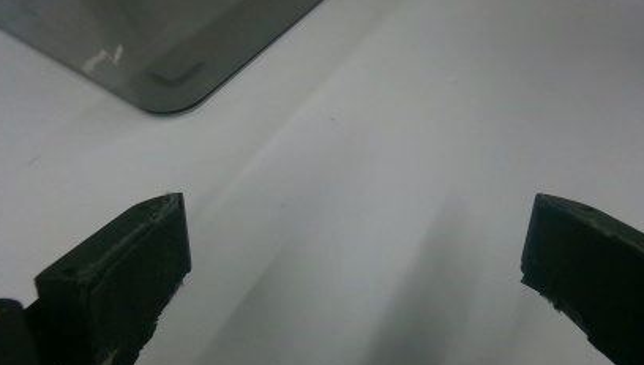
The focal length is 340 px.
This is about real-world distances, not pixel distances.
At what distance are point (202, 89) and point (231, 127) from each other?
0.095 ft

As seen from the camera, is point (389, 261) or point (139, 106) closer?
point (389, 261)

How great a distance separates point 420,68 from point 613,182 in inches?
4.16

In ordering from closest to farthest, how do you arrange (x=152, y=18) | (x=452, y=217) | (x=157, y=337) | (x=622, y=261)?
(x=622, y=261) < (x=157, y=337) < (x=452, y=217) < (x=152, y=18)

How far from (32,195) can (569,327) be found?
0.21m

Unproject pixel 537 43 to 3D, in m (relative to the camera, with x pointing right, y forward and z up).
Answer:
(0.130, 0.204, 0.084)

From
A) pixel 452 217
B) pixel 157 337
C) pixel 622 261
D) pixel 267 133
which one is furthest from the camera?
pixel 267 133

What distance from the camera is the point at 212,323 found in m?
0.12

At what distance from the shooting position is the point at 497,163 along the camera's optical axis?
15.6 cm

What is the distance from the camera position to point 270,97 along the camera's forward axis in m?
0.17

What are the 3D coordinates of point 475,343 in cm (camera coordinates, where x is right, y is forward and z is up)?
(5.2, 11.5, -5.5)

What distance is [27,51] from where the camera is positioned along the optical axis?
187mm

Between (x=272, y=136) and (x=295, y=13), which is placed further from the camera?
(x=295, y=13)

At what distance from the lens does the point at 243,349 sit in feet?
0.37

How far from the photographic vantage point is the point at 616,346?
0.208 feet

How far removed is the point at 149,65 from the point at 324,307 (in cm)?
15.3

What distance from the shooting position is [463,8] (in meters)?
0.22

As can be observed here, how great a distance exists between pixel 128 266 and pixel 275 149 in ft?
0.33

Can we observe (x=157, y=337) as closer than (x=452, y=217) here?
Yes

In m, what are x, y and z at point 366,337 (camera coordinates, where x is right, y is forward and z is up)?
(0.015, 0.115, -0.052)

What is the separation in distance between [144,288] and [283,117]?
0.11m

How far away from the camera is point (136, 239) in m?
0.06

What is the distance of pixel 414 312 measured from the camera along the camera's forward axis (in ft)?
0.39
